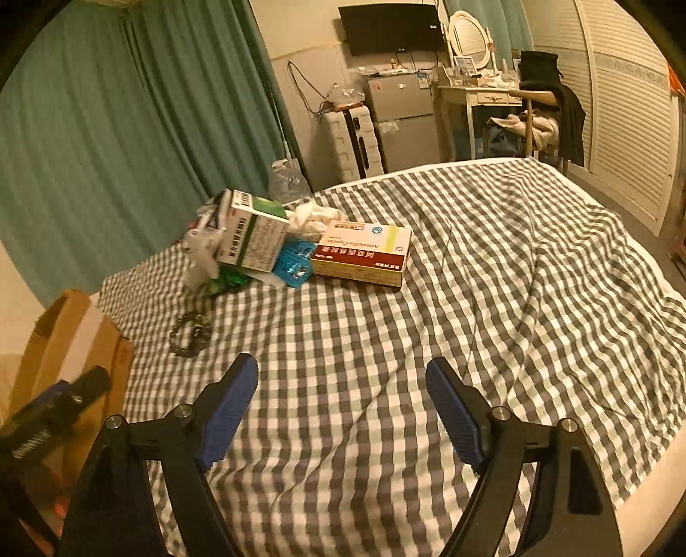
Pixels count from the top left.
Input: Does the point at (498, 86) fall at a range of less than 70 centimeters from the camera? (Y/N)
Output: N
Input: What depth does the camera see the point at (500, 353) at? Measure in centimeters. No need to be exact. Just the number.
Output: 20
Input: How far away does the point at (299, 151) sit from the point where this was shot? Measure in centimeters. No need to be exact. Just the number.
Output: 174
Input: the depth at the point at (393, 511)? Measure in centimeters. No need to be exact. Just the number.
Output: 13
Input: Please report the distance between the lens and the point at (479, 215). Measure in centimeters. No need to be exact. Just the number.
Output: 32
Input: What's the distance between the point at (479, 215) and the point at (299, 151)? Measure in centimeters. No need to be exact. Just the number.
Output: 175
